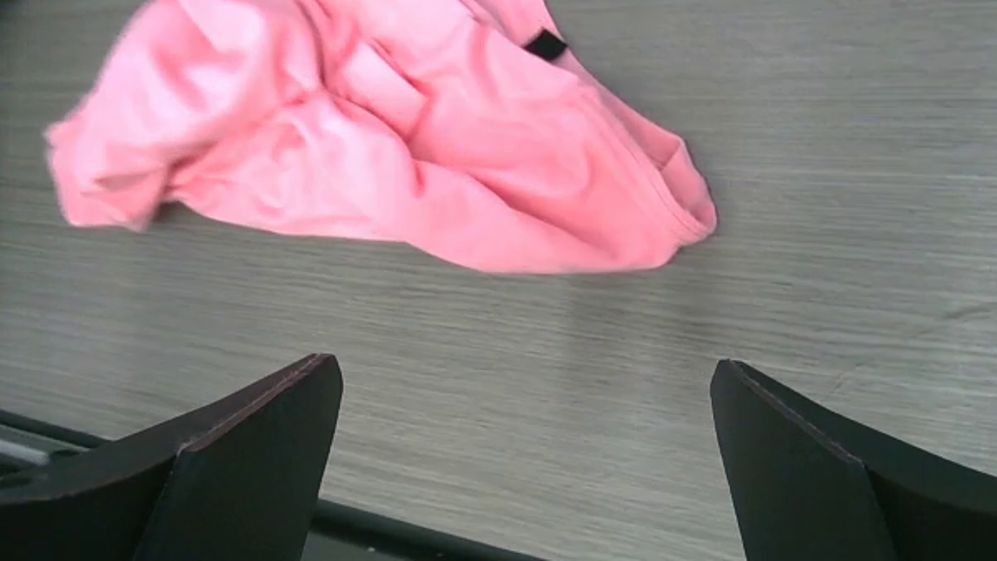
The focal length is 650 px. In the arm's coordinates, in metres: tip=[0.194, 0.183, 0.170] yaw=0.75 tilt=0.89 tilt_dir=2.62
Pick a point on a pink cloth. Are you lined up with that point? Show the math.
Pink cloth: at (322, 75)
Going straight down, the gripper lands at: (648, 328)
Offset right in the image ≈ -0.160 m
Offset up in the image ≈ 0.125 m
Image right, in the arm's axes = (cos(yaw), sin(yaw)) = (cos(0.75), sin(0.75)) = (0.732, 0.682)
Image up, in the arm's axes = (-sin(yaw), cos(yaw)) = (-0.682, 0.732)
Move = offset right * image right + offset up * image up = -0.160 * (0.732, 0.682) + 0.125 * (-0.682, 0.732) = (-0.202, -0.018) m
New position = tip + move = (0.194, 0.183) + (-0.202, -0.018) = (-0.008, 0.165) m
Length of the move = sqrt((-0.202)^2 + (-0.018)^2) = 0.203 m
Lined up (within 0.02 m)? 0.203 >= 0.02, so no
